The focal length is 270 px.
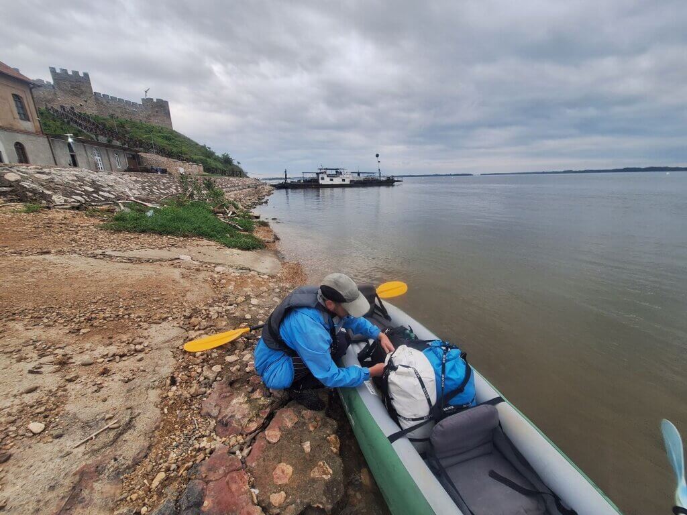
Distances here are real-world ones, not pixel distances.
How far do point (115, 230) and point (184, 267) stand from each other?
3684 millimetres

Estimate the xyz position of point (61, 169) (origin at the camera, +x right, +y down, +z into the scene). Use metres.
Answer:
(-11.43, -3.55, 10.78)

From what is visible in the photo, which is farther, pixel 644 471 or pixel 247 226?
pixel 247 226

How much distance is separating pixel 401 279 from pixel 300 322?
21.3 ft

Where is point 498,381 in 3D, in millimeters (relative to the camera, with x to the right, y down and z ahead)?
(2485, 1989, 4277)

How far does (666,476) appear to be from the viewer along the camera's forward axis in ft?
9.69

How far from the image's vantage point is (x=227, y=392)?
122 inches

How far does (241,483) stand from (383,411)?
4.38 ft

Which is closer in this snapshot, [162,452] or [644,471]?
[162,452]

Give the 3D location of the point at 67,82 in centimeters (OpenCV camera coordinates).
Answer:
(-3906, -2482, 3766)

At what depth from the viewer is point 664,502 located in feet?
8.95

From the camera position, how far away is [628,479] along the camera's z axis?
295cm

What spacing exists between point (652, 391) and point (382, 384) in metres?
4.71

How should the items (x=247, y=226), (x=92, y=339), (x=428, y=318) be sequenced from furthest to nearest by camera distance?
(x=247, y=226), (x=428, y=318), (x=92, y=339)

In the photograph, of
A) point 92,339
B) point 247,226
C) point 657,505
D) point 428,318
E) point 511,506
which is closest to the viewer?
point 511,506

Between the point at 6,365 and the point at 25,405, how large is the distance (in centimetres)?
76

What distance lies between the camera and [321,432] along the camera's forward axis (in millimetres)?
2809

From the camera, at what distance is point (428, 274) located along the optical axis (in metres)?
8.96

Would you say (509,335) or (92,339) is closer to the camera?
(92,339)

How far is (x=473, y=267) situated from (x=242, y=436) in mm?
9034

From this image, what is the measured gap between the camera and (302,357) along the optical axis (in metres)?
2.45

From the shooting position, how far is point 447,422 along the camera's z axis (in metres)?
2.20

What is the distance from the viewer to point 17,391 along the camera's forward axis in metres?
2.56
